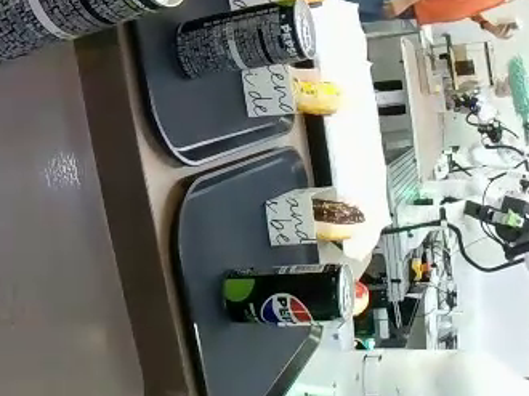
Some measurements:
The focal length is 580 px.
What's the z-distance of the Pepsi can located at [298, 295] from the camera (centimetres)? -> ~50.1 centimetres
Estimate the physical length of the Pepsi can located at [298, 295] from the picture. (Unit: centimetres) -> ~11.7 centimetres
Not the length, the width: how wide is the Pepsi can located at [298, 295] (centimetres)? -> ~5.4 centimetres
